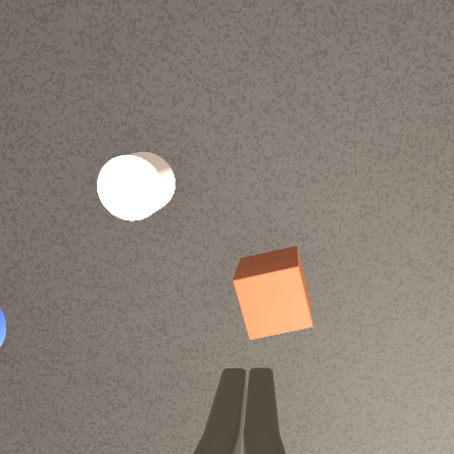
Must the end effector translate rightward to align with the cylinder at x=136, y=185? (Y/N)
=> N
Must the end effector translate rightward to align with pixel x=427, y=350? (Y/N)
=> Y
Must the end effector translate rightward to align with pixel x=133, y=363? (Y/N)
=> N
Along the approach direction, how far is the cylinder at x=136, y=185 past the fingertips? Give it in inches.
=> 2.9 in
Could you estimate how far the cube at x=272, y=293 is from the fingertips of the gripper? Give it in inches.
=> 2.4 in
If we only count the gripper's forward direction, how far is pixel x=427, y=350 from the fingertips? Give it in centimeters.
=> 8.9 cm
